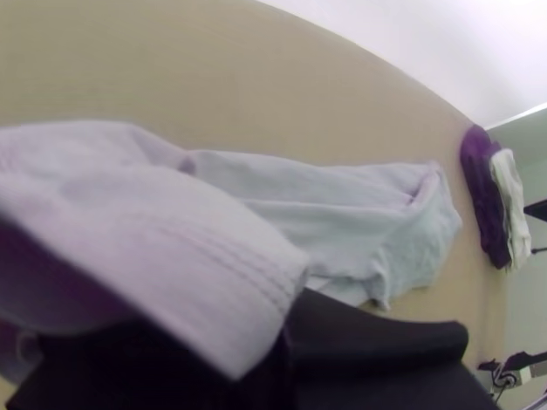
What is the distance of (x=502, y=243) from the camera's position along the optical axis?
22.40 inches

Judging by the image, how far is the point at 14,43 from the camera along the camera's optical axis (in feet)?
0.580

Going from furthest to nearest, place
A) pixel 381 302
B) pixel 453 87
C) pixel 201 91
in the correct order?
pixel 453 87 > pixel 381 302 > pixel 201 91

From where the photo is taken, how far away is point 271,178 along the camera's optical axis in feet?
0.880

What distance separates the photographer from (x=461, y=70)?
66.2cm

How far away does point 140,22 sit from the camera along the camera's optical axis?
0.254 metres

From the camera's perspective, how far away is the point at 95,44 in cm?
22.5

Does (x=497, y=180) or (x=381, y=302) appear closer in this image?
(x=381, y=302)

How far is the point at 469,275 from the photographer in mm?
532

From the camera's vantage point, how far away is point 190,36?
28.3cm

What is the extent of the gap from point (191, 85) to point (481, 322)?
29.85 inches

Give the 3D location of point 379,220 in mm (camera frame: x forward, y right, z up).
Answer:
(316, 117, -17)

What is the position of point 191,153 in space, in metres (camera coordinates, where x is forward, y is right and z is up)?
(0.253, -0.071, 0.045)

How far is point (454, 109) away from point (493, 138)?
0.610m

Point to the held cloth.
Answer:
(141, 194)

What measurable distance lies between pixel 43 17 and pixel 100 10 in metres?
0.066

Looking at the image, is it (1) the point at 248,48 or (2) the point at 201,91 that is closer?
(2) the point at 201,91

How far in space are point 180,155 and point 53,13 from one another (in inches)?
8.63
